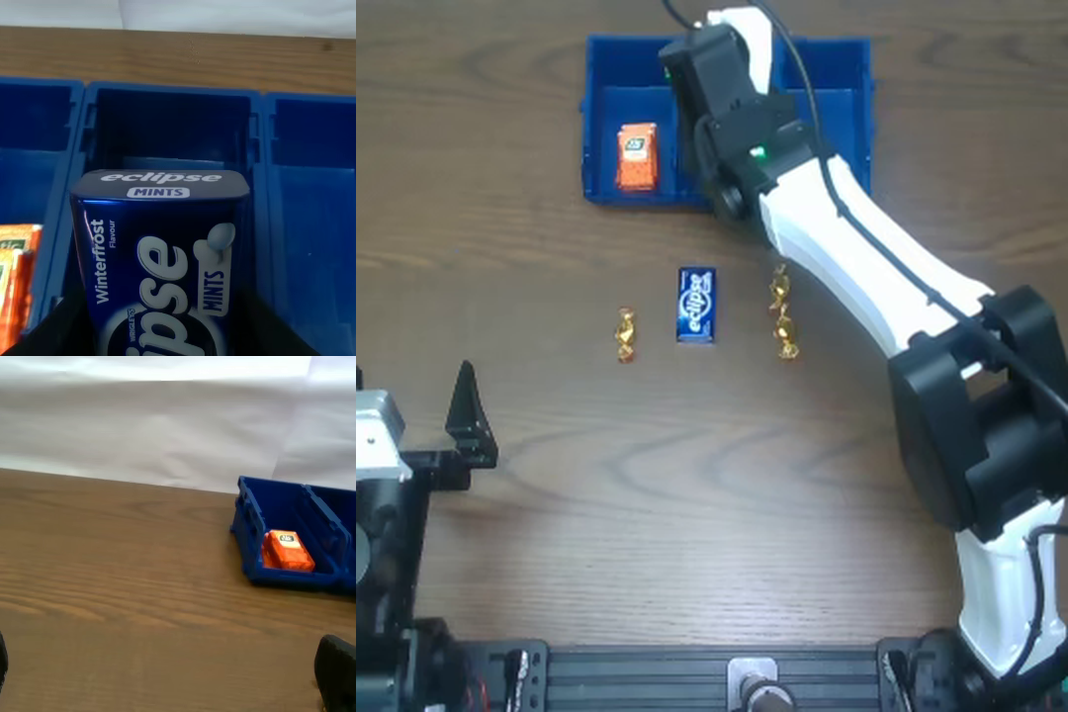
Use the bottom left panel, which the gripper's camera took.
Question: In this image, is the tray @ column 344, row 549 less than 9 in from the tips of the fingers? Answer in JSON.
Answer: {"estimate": false}

